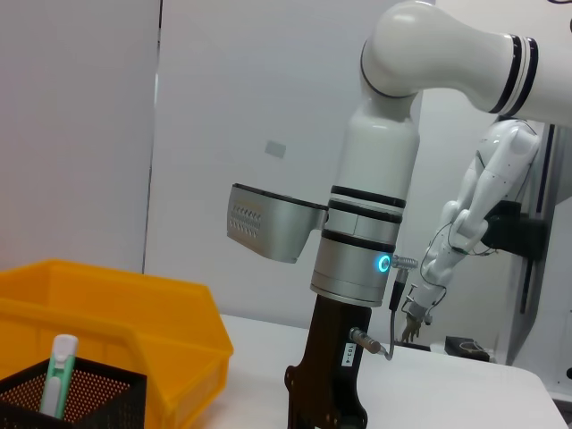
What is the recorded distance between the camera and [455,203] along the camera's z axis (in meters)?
2.094

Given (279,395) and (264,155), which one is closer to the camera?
(279,395)

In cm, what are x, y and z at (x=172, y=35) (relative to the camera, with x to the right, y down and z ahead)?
(-16.1, -27.2, 82.2)

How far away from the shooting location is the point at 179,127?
838mm

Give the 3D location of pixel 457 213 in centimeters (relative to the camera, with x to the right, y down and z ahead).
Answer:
(66.3, -1.3, 204.4)

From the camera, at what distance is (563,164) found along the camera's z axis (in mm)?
1801

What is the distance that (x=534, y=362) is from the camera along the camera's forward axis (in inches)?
72.98

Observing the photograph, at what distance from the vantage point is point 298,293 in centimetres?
82.6

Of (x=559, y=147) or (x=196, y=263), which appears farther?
(x=559, y=147)

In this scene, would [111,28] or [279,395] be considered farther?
[111,28]

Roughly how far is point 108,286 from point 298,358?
0.857 feet

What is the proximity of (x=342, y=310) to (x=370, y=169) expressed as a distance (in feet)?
0.377

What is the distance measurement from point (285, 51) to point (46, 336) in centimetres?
52.3

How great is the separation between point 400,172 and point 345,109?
0.364m

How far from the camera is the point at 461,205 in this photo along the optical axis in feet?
6.714

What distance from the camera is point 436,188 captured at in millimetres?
2410

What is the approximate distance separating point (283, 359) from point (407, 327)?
146.6 cm

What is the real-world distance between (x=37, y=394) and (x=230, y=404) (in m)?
0.239

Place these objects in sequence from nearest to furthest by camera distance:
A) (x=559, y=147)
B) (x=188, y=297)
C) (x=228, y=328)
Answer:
(x=188, y=297) < (x=228, y=328) < (x=559, y=147)

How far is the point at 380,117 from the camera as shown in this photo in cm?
44.3

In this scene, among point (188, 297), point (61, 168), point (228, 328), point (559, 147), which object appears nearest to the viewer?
point (188, 297)

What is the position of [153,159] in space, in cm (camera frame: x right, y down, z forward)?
(-19.8, -8.9, 85.4)

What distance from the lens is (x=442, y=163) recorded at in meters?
2.393
